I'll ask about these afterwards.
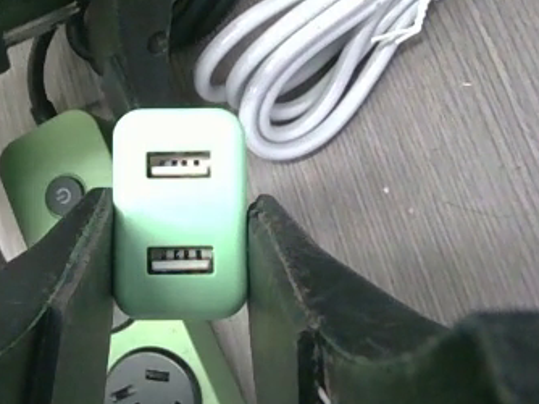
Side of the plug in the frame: left.
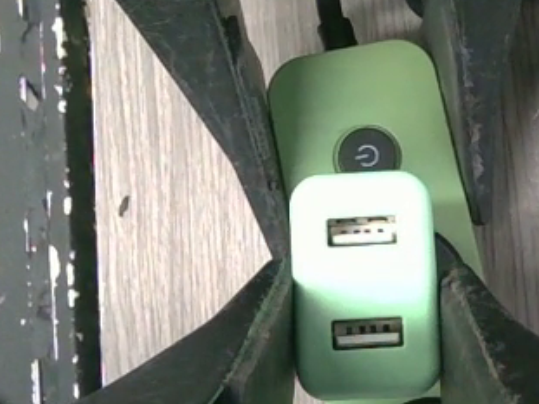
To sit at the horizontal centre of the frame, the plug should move left.
